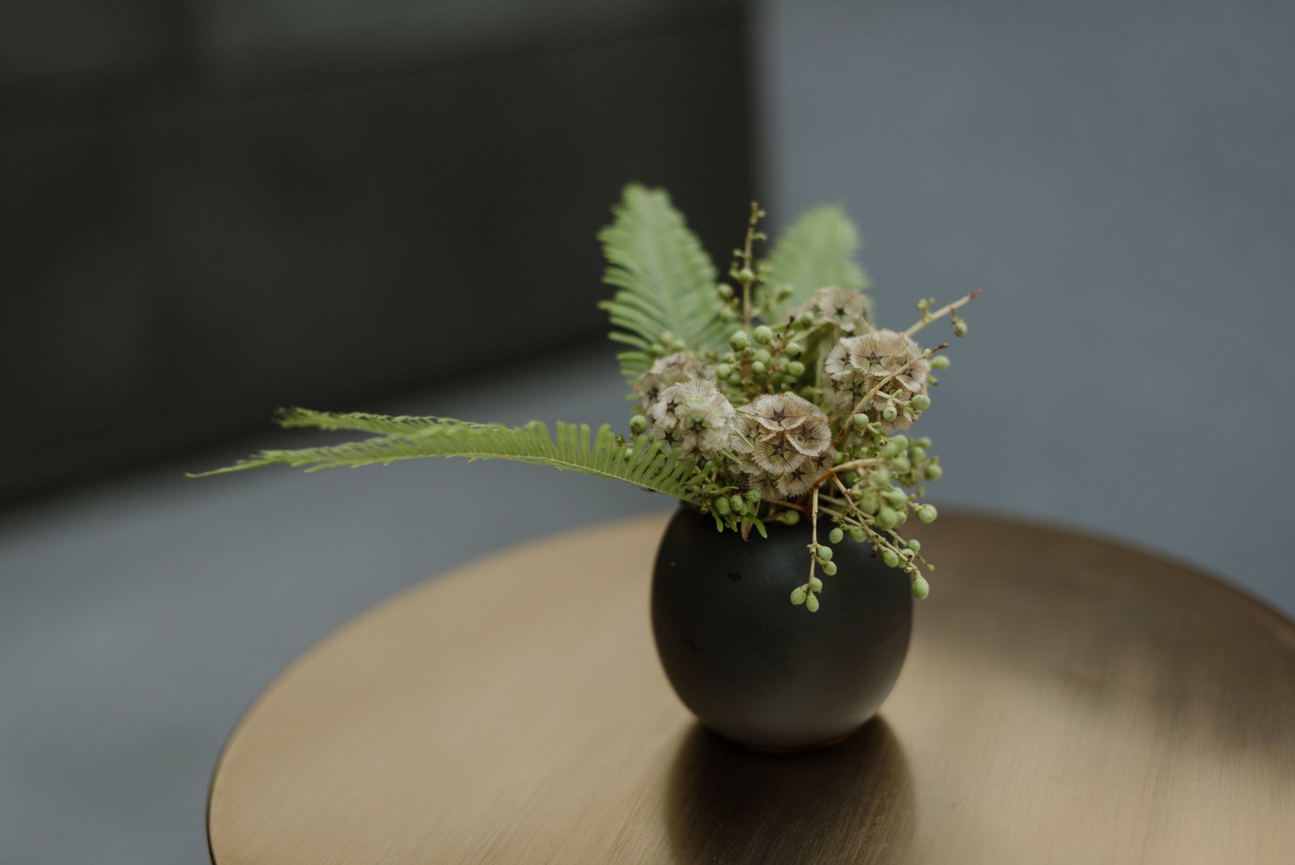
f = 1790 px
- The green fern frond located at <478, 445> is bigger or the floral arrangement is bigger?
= floral arrangement
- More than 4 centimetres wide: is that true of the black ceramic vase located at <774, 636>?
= yes
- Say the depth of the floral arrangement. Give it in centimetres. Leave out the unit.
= 68.1
